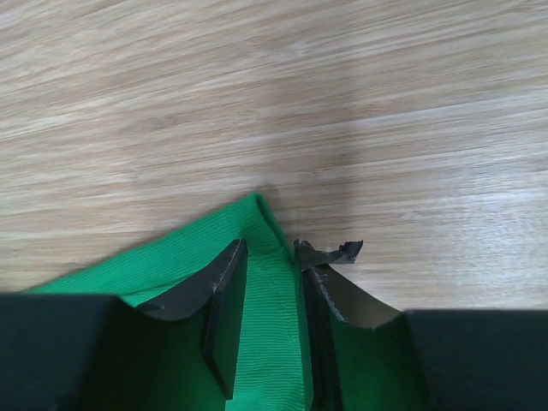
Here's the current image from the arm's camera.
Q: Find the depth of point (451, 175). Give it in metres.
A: 0.128
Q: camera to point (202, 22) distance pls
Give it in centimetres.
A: 13.9
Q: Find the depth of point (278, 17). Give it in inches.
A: 5.1
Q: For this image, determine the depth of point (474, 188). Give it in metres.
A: 0.127
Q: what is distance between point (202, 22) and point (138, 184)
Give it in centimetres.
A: 8.4
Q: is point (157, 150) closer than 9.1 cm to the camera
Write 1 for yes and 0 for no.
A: 0
